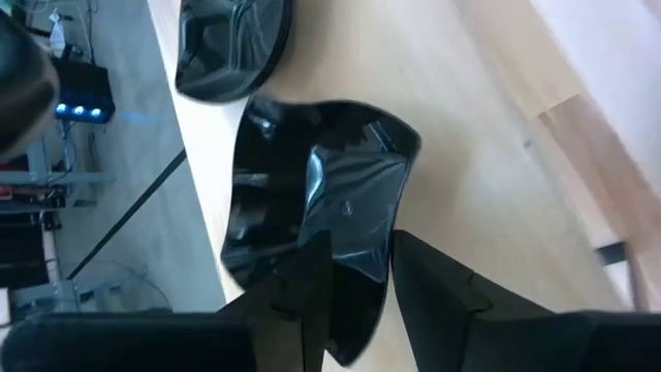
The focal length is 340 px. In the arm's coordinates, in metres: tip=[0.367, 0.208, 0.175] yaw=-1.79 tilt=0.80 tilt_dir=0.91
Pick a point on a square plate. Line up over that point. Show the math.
Square plate: pixel (341, 196)
Spot straight below the gripper: (363, 247)
Error right in the image ≈ -0.004 m
Error up in the image ≈ 0.017 m
Image right, in the arm's axes = (cos(yaw), sin(yaw)) = (cos(-1.79), sin(-1.79)) = (-0.217, -0.976)
Image up, in the arm's axes = (-sin(yaw), cos(yaw)) = (0.976, -0.217)
Move = error right · image right + error up · image up = -0.004 · (-0.217, -0.976) + 0.017 · (0.976, -0.217) = (0.017, 0.000) m
Goal = tip + move = (0.367, 0.208) + (0.017, 0.000) = (0.384, 0.208) m
Length of the move = √(0.017² + 0.000²) = 0.017 m
Lined up already (within 0.02 m)? 0.017 < 0.02, so yes
